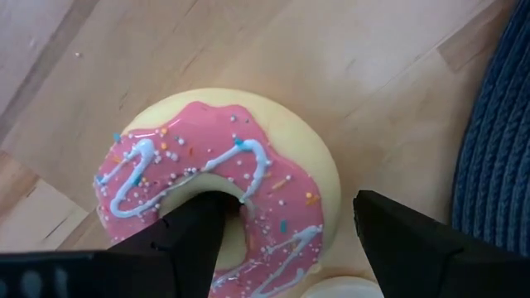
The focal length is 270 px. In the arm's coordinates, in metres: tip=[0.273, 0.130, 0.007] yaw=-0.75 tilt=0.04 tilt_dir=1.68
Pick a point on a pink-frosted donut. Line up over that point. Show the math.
Pink-frosted donut: pixel (240, 179)
Spot straight below the gripper: (292, 198)
Gap right in the picture: about -0.016 m
Gap up in the picture: about 0.022 m
Picture right, in the arm's axes = (cos(yaw), sin(yaw)) = (cos(-0.75), sin(-0.75)) = (0.732, -0.682)
Picture up, in the arm's axes = (-sin(yaw), cos(yaw)) = (0.682, 0.732)
Move = gap right * picture right + gap up * picture up = -0.016 * (0.732, -0.682) + 0.022 * (0.682, 0.732) = (0.003, 0.027) m
New position = tip + move = (0.273, 0.130) + (0.003, 0.027) = (0.276, 0.157) m
Length of the move = sqrt(0.003^2 + 0.027^2) = 0.027 m
Already lined up (within 0.02 m)? 0.027 >= 0.02, so no
